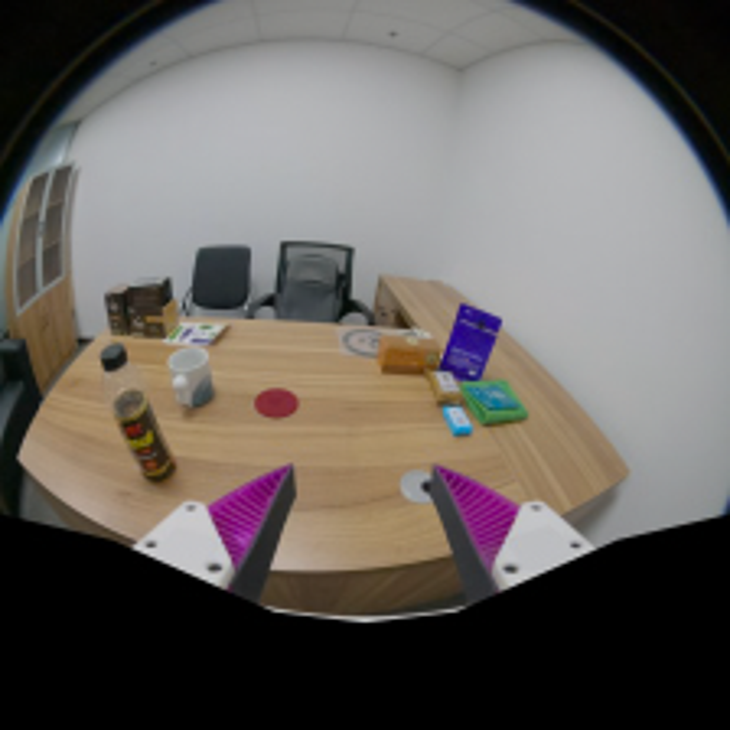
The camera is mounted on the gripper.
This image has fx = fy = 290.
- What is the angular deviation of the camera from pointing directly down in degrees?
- 58 degrees
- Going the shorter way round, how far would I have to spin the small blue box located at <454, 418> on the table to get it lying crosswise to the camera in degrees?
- 87 degrees
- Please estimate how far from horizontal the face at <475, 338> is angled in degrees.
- 80 degrees
